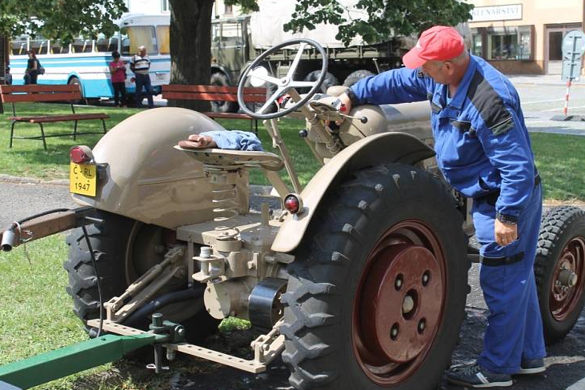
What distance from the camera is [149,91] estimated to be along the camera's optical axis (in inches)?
1016

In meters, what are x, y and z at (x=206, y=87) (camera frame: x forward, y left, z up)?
(14.79, 1.56, 1.94)

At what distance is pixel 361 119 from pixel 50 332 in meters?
2.21

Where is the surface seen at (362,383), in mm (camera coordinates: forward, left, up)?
(3559, -305, -816)

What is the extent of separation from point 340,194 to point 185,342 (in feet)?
3.66

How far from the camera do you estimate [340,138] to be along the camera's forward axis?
179 inches

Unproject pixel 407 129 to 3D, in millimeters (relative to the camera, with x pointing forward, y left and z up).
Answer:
(4850, -681, 385)

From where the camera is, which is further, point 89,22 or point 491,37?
point 491,37

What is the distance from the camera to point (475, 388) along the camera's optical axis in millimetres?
4302

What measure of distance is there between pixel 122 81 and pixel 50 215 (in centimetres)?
2362

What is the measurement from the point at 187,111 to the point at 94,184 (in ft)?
2.52

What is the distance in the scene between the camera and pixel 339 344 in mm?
3436

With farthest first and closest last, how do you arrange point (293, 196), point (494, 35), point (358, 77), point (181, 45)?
point (494, 35)
point (358, 77)
point (181, 45)
point (293, 196)

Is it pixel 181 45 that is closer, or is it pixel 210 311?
pixel 210 311

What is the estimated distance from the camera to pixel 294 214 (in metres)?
3.51

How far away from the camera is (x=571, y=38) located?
22.1m

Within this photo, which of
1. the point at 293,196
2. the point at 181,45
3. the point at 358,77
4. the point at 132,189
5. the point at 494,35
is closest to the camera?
the point at 293,196

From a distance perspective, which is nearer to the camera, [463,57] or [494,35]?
[463,57]

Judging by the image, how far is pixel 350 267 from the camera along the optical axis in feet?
11.3

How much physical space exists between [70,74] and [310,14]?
706 inches

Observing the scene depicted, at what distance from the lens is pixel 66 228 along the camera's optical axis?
396 cm

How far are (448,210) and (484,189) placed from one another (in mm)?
305

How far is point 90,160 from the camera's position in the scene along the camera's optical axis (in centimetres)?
408
